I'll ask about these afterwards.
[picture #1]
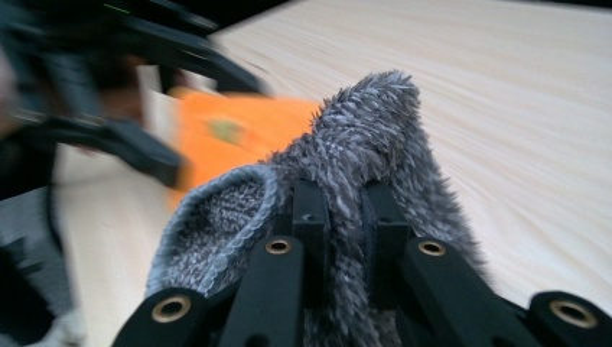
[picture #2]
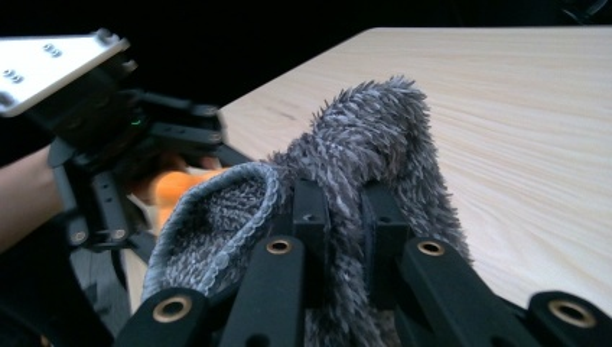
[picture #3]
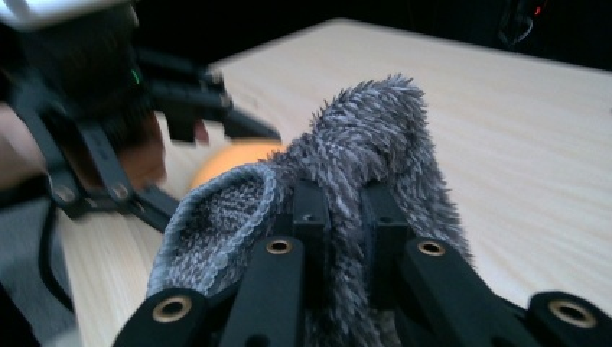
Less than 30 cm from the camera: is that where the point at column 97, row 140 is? yes
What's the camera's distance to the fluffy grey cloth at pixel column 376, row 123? ~9.6 cm
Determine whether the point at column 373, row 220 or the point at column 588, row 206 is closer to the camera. the point at column 373, row 220
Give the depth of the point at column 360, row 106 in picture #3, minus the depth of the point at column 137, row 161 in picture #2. -11.2 cm
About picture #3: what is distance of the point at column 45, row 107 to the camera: ~16.1 cm
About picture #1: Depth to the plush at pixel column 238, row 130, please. ~13.6 cm
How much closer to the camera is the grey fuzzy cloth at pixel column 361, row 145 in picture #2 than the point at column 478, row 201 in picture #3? 16.9 cm
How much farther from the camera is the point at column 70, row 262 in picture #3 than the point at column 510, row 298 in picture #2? 8.8 cm
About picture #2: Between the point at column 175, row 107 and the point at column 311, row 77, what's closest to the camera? the point at column 175, row 107
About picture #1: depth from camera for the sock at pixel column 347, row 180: ~8.6 cm
